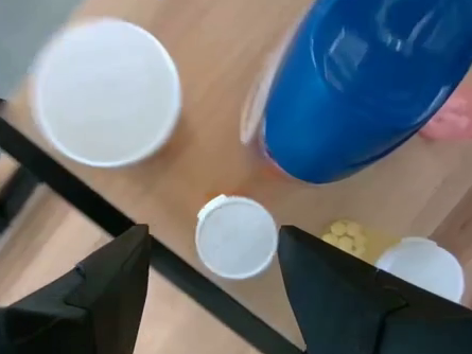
distance between the white lid at column 106, row 88 and the bottle at column 377, row 56 ... 7 centimetres.
the white lid at column 106, row 88 range from camera ... 10 centimetres.
the white lid at column 106, row 88 width (real) ... 4 centimetres.
measured depth of the bottle at column 377, row 56 ... 8 centimetres.
